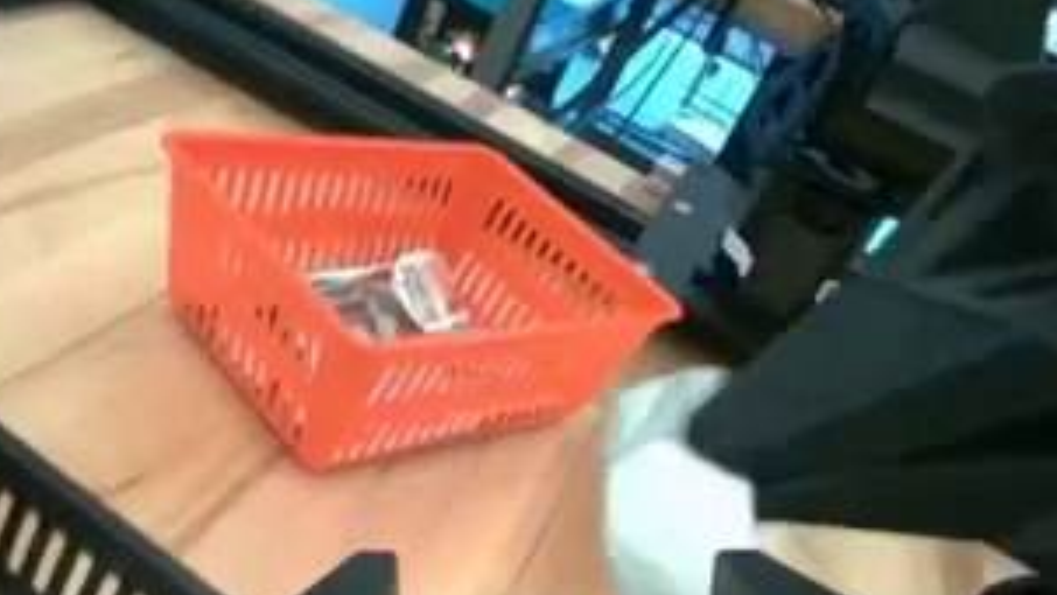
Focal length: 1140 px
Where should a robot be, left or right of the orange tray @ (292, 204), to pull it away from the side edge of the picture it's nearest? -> Right.
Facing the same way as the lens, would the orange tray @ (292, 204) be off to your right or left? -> Left.
